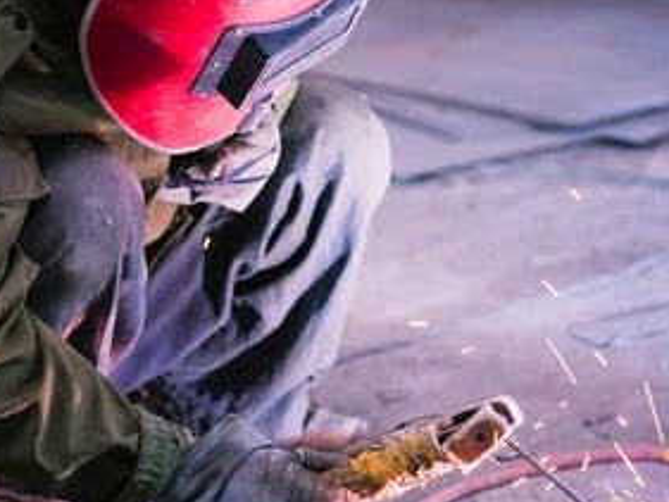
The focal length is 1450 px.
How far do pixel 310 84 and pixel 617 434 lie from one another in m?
0.83

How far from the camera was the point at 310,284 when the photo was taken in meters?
2.43

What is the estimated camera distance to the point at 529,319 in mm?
3113

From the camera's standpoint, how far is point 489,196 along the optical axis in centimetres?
394

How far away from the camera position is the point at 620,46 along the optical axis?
539 centimetres

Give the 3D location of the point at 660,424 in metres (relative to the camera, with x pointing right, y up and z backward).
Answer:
(0.58, -0.31, -2.62)

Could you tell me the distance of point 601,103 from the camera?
15.1ft

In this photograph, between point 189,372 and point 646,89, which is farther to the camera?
point 646,89

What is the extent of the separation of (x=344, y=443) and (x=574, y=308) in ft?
2.59

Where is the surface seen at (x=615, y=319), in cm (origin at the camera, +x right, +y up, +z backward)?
(59, -15, -309)

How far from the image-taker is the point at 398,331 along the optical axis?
3116 millimetres

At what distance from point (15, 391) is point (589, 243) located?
6.71 feet

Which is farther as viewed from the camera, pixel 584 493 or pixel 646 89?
pixel 646 89

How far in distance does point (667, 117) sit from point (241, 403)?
2.40m

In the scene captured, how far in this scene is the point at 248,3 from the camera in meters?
1.73

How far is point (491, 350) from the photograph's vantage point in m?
2.97

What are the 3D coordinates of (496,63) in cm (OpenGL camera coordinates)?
(59, 69, -528)

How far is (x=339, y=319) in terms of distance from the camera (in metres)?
2.48

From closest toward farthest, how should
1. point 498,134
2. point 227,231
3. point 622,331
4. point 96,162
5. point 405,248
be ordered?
point 96,162
point 227,231
point 622,331
point 405,248
point 498,134

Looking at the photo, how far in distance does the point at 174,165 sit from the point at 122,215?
9.2 inches

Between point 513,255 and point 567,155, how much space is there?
2.69 ft

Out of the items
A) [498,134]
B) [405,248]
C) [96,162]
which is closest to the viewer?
[96,162]

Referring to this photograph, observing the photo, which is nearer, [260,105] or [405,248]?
[260,105]
